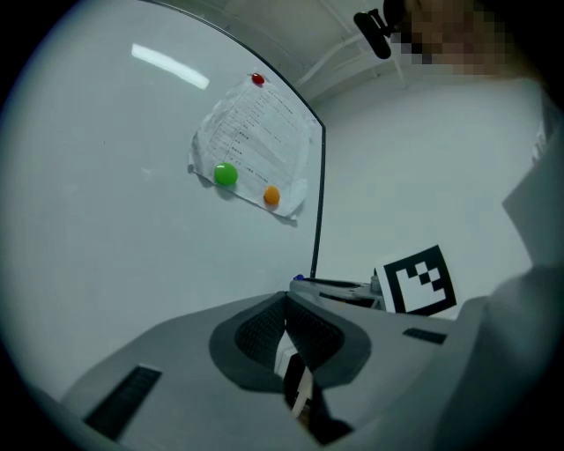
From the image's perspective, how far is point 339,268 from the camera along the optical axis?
0.877 metres

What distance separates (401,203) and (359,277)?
57.0 centimetres

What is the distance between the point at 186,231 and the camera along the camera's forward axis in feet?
0.394

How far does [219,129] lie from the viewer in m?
0.144

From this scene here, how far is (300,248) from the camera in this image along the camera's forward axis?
10.06 inches

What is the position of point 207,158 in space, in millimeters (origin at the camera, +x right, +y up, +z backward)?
(-88, 79, -133)

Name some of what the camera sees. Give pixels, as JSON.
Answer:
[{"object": "red magnet", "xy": [257, 80]}]

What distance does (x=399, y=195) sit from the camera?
0.712 m

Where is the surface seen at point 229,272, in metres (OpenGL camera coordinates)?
(-0.066, -0.057, -0.152)

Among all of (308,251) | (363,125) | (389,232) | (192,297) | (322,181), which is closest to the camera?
(192,297)

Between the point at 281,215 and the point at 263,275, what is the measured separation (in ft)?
0.323

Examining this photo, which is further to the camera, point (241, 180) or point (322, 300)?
point (241, 180)

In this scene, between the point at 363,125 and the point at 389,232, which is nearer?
the point at 389,232

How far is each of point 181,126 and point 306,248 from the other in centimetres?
28.2

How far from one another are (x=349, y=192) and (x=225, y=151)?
103.6cm

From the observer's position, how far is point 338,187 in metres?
1.051

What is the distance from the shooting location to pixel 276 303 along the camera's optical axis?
0.091m

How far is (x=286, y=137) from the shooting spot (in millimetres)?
243
